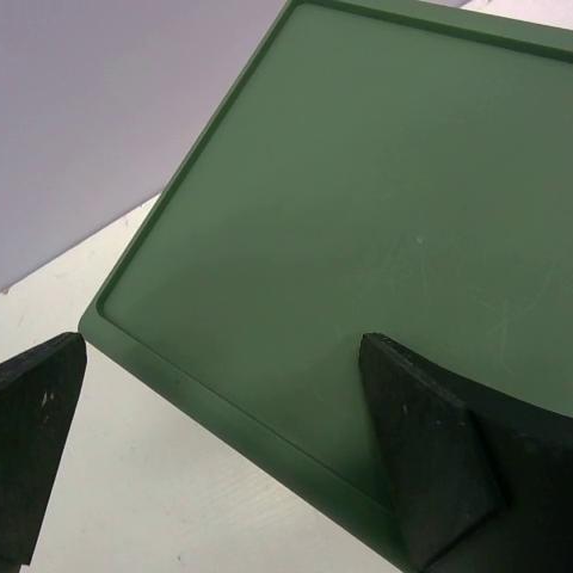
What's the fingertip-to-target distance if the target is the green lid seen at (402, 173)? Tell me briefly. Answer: Measured from the fingertips, the green lid seen at (402, 173) is 8.9 cm away.
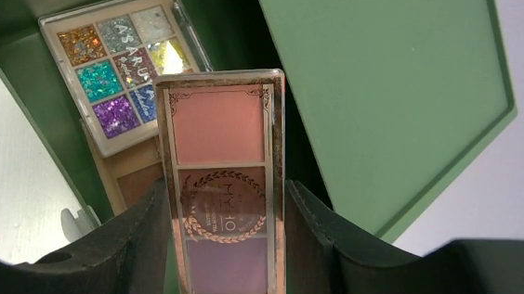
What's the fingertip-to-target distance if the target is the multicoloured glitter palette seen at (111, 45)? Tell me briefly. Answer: Measured from the fingertips, the multicoloured glitter palette seen at (111, 45) is 9.1 cm away.
